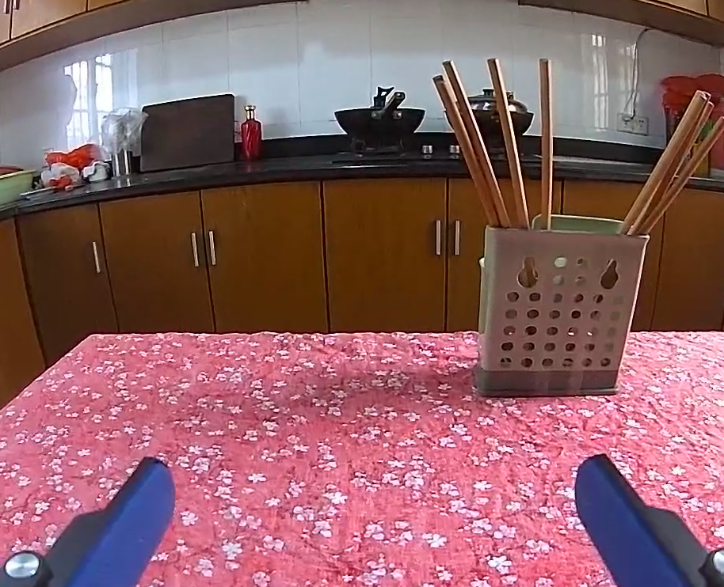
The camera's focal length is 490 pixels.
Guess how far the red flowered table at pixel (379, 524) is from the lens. 24.9 centimeters
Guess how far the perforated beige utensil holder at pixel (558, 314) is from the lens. 35.5 centimeters
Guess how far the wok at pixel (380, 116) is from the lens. 146.9 centimeters
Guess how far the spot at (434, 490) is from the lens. 27.6 centimeters
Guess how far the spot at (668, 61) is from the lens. 174.4 centimeters
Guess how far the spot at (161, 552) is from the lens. 22.3 centimeters
